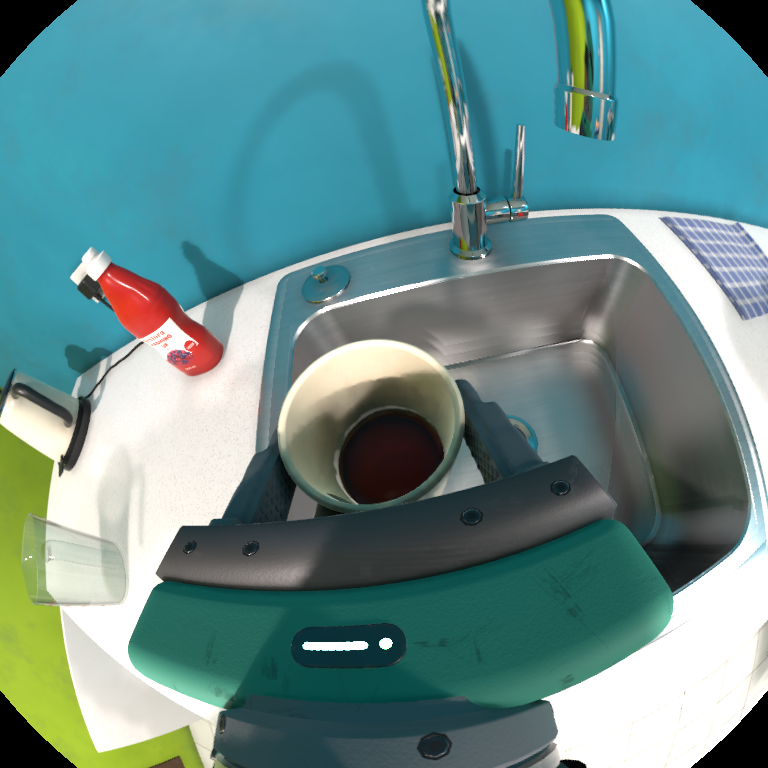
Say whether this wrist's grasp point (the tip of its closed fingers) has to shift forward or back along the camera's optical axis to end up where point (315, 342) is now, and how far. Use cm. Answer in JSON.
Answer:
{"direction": "forward", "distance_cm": 21.2}

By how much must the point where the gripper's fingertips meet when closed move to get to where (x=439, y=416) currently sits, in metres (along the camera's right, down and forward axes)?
(0.035, 0.001, 0.007)

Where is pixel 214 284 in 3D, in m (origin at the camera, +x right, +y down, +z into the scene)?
(-0.280, -0.164, 0.414)

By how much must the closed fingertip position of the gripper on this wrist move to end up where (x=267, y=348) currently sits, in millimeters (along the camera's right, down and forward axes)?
(-134, -59, 180)

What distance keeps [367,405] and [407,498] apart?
0.093 metres

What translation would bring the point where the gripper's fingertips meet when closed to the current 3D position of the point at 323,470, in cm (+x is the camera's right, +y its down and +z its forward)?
(-2.8, 3.1, 0.4)

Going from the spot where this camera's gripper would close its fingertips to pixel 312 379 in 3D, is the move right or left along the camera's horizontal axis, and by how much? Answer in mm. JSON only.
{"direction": "left", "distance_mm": 29}

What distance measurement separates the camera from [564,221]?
1.059ft

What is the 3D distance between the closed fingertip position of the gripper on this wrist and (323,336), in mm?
241

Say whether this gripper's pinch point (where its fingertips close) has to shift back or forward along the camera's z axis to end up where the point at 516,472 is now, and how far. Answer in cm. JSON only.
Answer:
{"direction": "back", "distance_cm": 7.5}

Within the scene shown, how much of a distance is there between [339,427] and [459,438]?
0.306 ft

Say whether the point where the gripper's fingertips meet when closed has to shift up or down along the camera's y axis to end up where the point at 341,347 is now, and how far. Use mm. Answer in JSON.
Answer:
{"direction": "up", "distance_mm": 34}

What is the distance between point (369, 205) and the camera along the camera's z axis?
34.1cm

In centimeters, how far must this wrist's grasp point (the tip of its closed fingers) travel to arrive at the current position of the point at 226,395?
25.0

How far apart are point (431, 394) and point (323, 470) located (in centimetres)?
7.2

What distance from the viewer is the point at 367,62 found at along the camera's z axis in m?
0.173

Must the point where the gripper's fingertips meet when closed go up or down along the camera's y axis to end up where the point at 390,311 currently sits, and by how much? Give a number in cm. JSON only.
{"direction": "up", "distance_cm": 10.5}

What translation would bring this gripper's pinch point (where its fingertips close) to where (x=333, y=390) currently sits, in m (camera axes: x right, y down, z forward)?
(-0.022, -0.013, 0.005)

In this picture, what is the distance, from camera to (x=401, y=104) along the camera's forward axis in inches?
8.73

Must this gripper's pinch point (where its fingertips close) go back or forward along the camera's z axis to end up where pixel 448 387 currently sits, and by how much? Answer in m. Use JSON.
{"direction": "back", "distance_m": 0.030}
